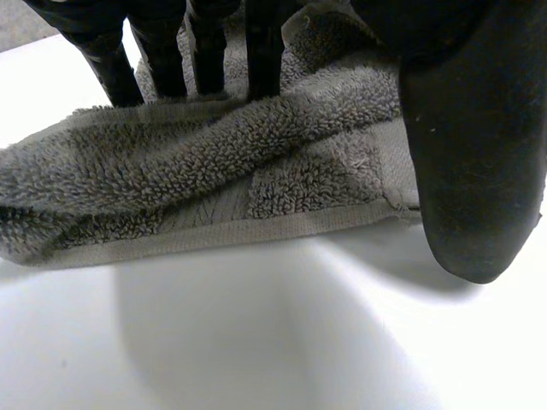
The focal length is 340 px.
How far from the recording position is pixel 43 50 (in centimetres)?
46.7

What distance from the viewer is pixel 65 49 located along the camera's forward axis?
1.519 ft
